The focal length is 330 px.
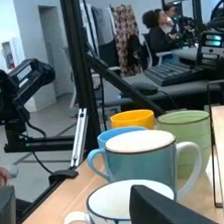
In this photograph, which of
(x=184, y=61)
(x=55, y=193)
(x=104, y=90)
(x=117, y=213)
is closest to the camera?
(x=117, y=213)

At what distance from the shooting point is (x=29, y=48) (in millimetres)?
5220

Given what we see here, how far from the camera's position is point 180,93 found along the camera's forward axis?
106.6 centimetres

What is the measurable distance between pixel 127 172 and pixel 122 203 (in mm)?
99

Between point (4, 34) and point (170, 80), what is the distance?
431.3cm

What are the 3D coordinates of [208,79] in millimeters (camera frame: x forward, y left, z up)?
(1173, -307, 104)

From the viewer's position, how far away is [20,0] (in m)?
5.071

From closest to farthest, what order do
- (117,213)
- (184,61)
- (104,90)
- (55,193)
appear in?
1. (117,213)
2. (55,193)
3. (104,90)
4. (184,61)

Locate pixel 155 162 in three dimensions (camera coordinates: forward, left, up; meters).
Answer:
(0.424, -0.053, -0.064)

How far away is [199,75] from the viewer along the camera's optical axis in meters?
1.174

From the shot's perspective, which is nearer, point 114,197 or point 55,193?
point 114,197

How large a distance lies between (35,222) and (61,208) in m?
0.053

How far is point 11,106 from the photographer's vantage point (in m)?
0.870

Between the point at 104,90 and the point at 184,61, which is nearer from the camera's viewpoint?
the point at 104,90

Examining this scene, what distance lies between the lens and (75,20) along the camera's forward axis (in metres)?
0.761

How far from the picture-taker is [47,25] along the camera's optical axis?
546.4 centimetres

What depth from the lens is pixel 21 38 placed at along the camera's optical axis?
5075mm

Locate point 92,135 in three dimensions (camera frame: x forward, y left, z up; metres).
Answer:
(0.817, 0.050, -0.059)

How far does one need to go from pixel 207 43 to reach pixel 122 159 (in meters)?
0.309

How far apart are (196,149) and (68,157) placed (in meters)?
0.414

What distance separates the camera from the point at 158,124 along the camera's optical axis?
59.5cm

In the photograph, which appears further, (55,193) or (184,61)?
(184,61)

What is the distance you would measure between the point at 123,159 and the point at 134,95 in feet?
1.189
